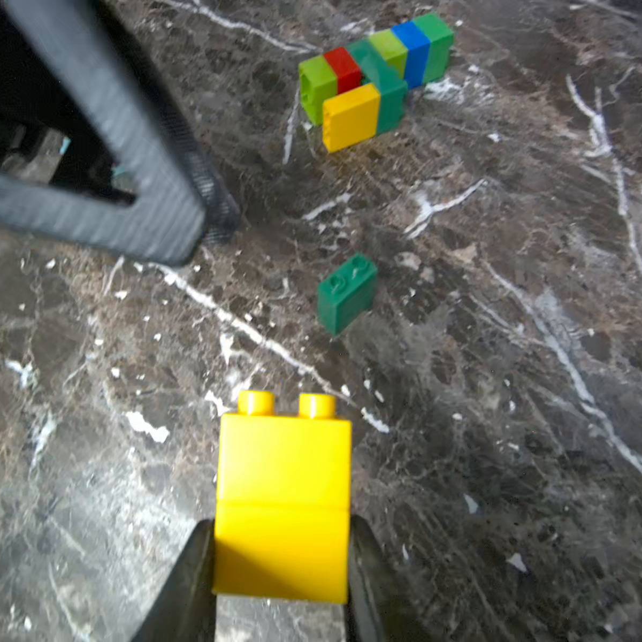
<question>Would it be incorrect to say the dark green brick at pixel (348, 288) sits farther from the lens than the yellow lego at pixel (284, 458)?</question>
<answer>no</answer>
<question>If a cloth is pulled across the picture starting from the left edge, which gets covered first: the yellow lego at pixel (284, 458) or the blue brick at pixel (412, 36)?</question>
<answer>the yellow lego</answer>
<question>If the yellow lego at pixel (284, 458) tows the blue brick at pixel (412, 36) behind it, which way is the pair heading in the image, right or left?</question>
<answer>left</answer>
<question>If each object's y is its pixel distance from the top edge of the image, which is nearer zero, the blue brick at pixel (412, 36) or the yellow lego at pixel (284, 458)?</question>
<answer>the blue brick</answer>
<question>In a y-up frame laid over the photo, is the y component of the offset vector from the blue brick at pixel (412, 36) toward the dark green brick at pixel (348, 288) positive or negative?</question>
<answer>negative</answer>
